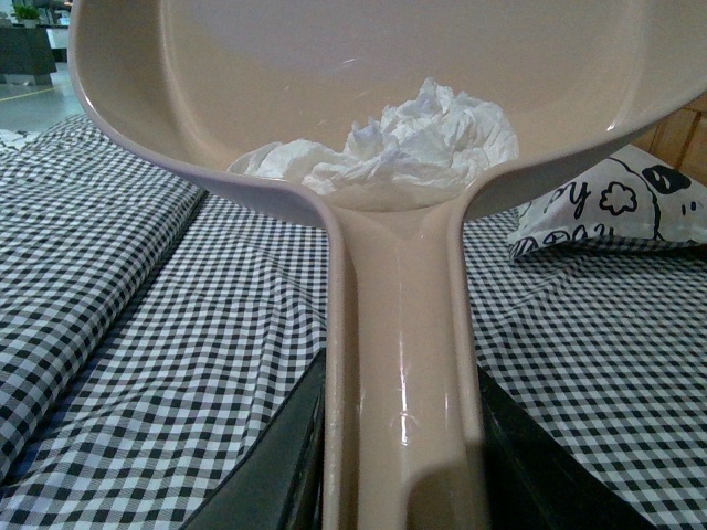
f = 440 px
From where the picture was taken, the pinkish-beige dustpan at 221,89 is about 0.190 meters away.
The surface at 587,156 sits 0.096 meters from the camera.
The vector from the surface at 336,406 to the surface at 18,490 has a length of 0.449 meters.
The depth gap between the surface at 18,490 and the farther surface at 608,469 is 0.068 meters.
Between the surface at 464,163 and the surface at 170,40, the lens is nearest to the surface at 464,163.
